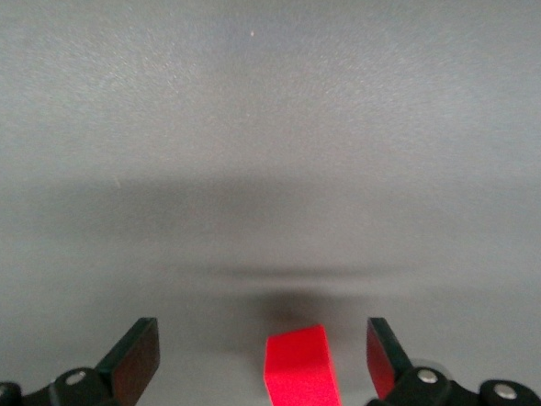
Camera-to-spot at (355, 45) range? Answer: Roughly 181mm.
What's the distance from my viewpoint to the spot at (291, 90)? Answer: Roughly 186mm.
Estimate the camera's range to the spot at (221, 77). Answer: Roughly 186mm.
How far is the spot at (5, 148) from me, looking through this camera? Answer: Roughly 197mm.
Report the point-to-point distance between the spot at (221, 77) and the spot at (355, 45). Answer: Roughly 71mm.
